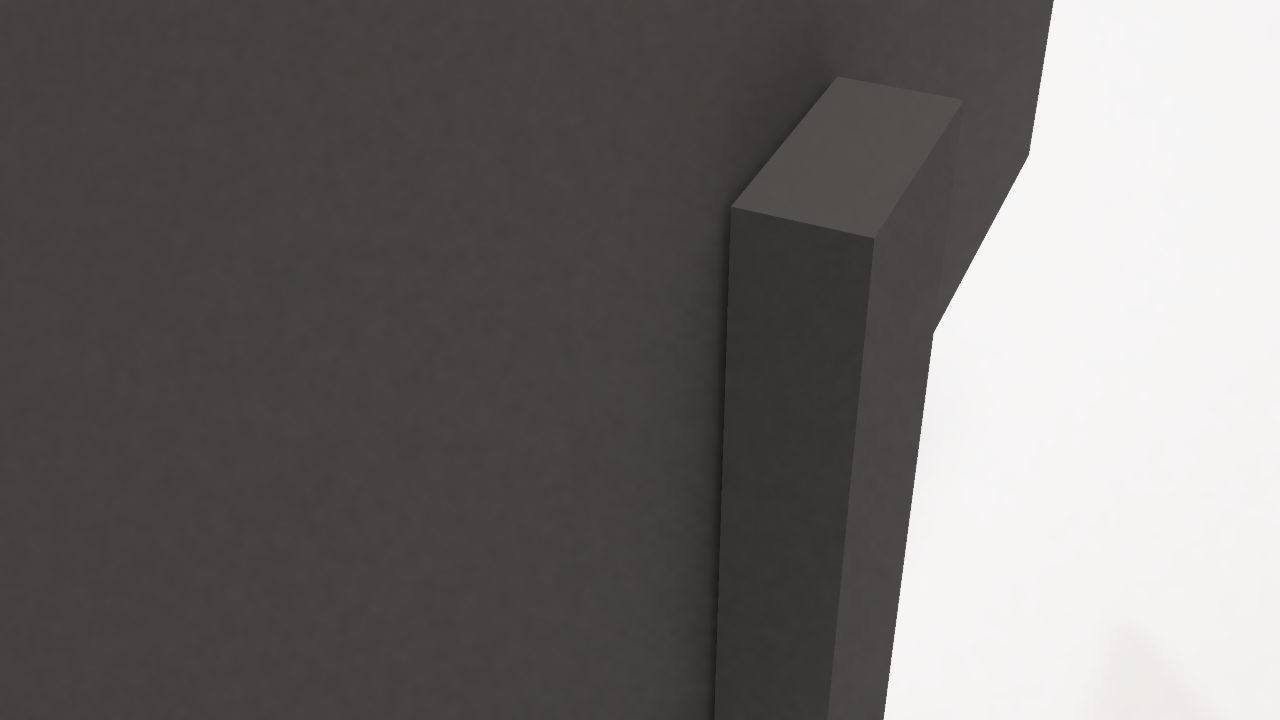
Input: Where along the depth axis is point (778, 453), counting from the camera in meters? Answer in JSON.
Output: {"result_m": 0.280}
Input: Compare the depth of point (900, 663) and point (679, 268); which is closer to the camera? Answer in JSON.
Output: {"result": "point (679, 268)"}
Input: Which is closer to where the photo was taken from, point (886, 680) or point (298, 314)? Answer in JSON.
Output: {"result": "point (298, 314)"}
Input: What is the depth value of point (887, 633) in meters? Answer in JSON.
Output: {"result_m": 0.359}
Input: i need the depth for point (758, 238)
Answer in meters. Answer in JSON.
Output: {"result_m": 0.256}
